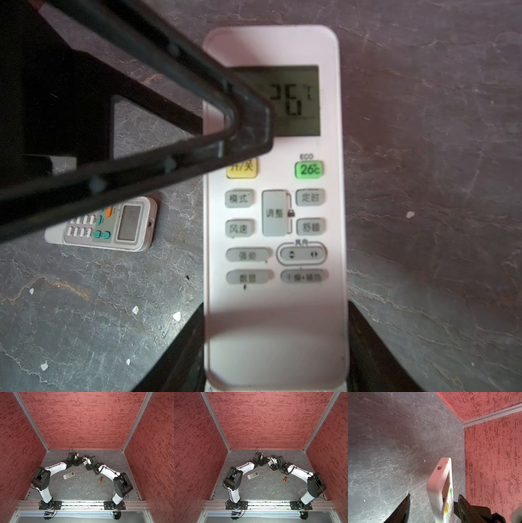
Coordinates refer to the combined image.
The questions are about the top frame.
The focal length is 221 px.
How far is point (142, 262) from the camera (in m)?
0.241
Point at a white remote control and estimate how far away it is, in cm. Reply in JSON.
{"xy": [274, 221], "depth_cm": 8.2}
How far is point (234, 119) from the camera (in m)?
0.064
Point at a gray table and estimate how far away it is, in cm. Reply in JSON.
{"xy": [471, 169], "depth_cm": 20.0}
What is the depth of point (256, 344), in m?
0.079
